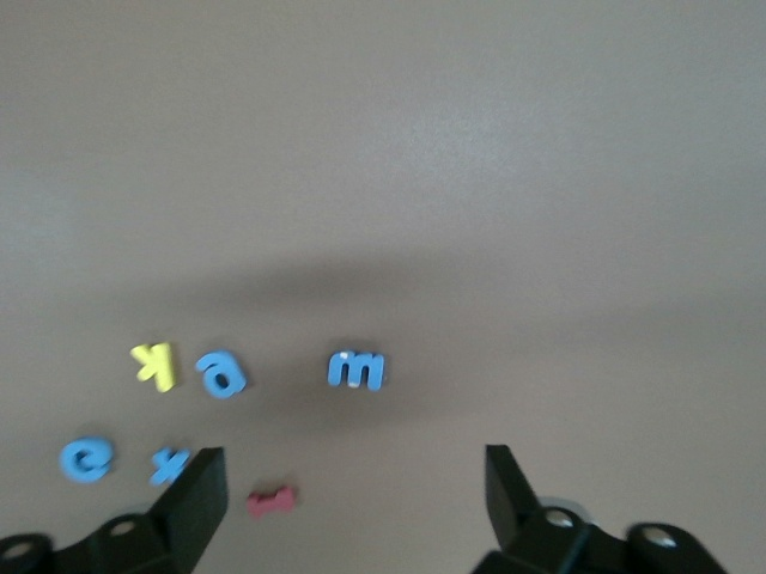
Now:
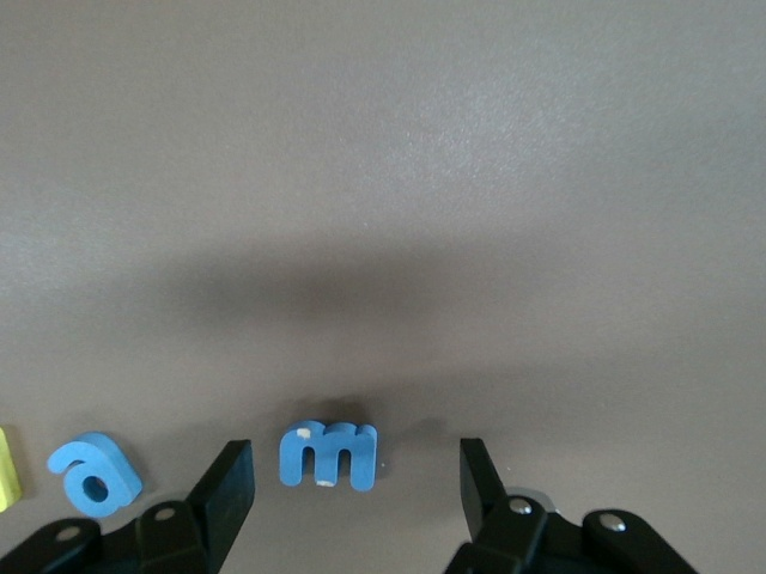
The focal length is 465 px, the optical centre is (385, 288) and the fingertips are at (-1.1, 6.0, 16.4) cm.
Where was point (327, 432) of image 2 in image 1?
[357, 355]
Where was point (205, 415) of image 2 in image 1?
[286, 344]
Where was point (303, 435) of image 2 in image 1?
[343, 356]
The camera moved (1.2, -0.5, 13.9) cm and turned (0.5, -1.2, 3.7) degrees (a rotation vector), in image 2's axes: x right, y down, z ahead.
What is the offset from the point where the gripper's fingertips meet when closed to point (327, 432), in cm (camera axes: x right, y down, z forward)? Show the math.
Match in image 1: (357, 355)
Lens distortion: small
Corrected for the turn = (357, 355) rotated by (-0.5, 1.2, -3.7) degrees = (371, 360)
Shift in y = 360 - 432 = -72 px
Pixels from centre = 360 - 288 = 72 px
Depth = (focal length · move down - pixels from centre · move ahead) / shift = (465 · (-0.5) - 72 · 13.9) / (-72) = (-232.5 - 1000.8) / (-72) = -1233.3 / (-72) = 17.1 cm
Right of the camera = (x - centre x) · depth / focal length = (327 - 385) · 17.1 / 465 = -2.1 cm
Down from the camera = (y - centre y) · depth / focal length = (432 - 288) · 17.1 / 465 = 5.3 cm
Offset = (right, down, depth) - fingertips = (-2.1, 5.3, 17.1) - (-1.1, 6.0, 16.4) = (-1.0, -0.7, 0.7) cm
Between the fingers? maybe
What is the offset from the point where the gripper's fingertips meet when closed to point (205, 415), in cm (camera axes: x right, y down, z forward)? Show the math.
Match in image 1: (286, 344)
Lens distortion: small
Corrected for the turn = (286, 344) rotated by (-0.5, 1.2, -3.7) degrees = (300, 354)
Shift in x = 300 - 205 = 95 px
Pixels from centre = 300 - 385 = -85 px
Depth = (focal length · move right - pixels from centre · move ahead) / shift = (465 · 1.2 - (-85) · 13.9) / 95 = (558 - (-1181.5)) / 95 = 1739.5 / 95 = 18.3 cm
Right of the camera = (x - centre x) · depth / focal length = (205 - 385) · 18.3 / 465 = -7.1 cm
Down from the camera = (y - centre y) · depth / focal length = (415 - 288) · 18.3 / 465 = 5.0 cm
Offset = (right, down, depth) - fingertips = (-7.1, 5.0, 18.3) - (-1.1, 6.0, 16.4) = (-6.0, -1.0, 1.9) cm
Between the fingers? no
